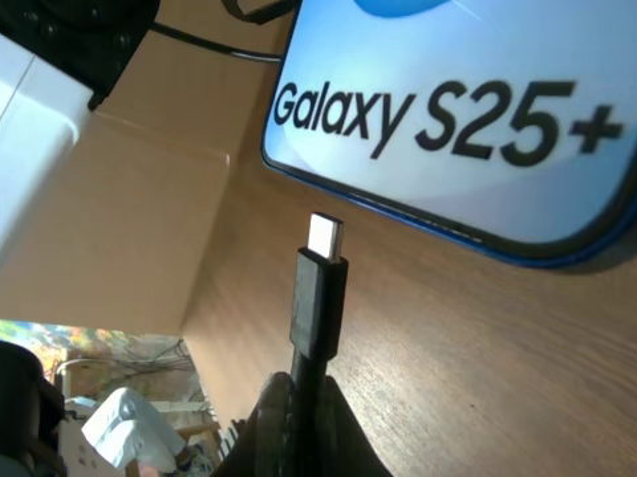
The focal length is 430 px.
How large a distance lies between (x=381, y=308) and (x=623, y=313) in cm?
21.5

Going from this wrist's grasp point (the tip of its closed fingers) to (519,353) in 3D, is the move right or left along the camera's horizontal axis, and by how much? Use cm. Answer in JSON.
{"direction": "right", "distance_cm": 14.9}

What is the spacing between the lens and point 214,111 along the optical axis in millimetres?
797

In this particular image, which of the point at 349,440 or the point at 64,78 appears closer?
the point at 349,440

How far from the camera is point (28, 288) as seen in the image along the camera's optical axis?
2.515ft

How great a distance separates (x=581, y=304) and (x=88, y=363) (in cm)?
279.7

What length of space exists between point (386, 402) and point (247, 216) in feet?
1.429

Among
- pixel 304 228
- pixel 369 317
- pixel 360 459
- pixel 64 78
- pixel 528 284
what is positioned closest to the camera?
pixel 360 459

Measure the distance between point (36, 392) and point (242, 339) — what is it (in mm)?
422

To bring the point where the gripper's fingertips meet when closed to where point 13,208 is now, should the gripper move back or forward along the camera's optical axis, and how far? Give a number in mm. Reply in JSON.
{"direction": "forward", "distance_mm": 87}

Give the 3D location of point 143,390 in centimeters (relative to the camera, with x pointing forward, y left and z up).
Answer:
(268.3, 110.0, -95.7)

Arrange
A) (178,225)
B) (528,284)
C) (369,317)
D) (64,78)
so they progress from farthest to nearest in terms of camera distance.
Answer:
1. (178,225)
2. (369,317)
3. (528,284)
4. (64,78)

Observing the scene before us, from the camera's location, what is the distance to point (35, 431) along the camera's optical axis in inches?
9.64

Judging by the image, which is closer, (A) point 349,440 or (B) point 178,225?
(A) point 349,440

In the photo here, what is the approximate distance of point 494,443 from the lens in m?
0.318

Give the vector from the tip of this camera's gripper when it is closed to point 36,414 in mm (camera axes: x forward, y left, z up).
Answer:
(161, 169, -72)

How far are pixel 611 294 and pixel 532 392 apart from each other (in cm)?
8.5

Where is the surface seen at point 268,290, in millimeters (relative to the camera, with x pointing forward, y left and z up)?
(641, 74, -78)

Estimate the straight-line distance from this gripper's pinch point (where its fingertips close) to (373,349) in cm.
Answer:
35.8

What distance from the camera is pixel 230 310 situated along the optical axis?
0.735 meters

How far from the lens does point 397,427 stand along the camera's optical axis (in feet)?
1.292

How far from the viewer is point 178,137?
784mm

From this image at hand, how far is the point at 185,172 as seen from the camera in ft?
2.661

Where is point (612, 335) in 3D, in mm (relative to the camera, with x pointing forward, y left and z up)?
(272, -185, -61)

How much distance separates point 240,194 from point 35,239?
0.367 metres

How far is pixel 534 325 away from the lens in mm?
313

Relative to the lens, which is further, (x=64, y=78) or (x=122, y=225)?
(x=122, y=225)
